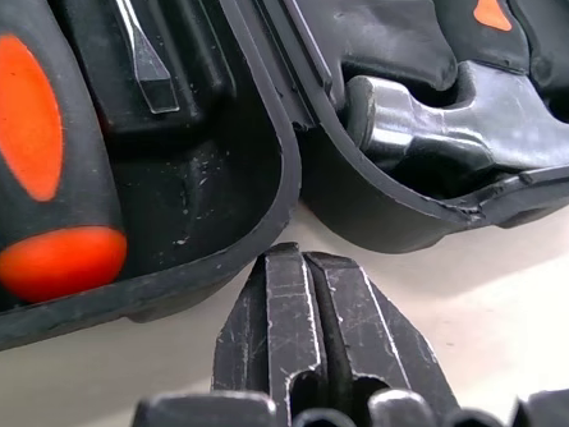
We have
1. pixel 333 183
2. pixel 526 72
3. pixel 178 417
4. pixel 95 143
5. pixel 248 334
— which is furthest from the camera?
pixel 526 72

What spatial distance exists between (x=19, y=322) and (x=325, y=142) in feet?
0.254

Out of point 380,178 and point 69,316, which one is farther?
point 380,178

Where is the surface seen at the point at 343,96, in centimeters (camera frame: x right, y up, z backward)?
(1.5, 3.1, -13.5)

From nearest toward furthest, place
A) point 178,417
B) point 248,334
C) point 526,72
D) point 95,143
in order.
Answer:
point 178,417 → point 248,334 → point 95,143 → point 526,72

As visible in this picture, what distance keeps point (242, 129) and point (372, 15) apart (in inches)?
2.41

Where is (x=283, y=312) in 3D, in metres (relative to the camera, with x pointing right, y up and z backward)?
(0.000, -0.014, -0.071)

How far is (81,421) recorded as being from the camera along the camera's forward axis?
10.4 centimetres

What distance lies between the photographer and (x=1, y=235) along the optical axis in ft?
0.285

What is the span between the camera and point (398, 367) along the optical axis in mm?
63

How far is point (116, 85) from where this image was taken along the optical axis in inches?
4.55

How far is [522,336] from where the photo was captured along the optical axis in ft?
0.499

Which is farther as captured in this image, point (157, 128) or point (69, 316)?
point (157, 128)

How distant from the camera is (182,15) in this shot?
127 millimetres

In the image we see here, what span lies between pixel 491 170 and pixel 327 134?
5.0cm

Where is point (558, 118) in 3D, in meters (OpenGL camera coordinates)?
(0.098, 0.034, -0.185)

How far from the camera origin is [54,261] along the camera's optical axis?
0.088 m

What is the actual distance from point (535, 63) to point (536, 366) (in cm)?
9.9

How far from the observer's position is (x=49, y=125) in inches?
3.85

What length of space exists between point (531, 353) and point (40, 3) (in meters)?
0.160

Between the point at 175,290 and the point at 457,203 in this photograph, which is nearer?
the point at 175,290

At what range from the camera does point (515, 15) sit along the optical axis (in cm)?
18.0

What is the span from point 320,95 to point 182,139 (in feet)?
0.118
